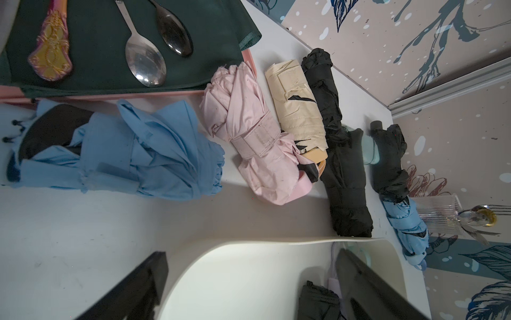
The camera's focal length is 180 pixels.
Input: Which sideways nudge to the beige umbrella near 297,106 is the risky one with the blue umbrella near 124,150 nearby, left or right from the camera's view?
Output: left
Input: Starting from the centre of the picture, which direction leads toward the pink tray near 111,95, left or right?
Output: left
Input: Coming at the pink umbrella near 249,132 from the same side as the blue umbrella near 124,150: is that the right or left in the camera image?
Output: left
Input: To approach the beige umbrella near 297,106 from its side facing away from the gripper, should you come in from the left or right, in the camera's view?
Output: right
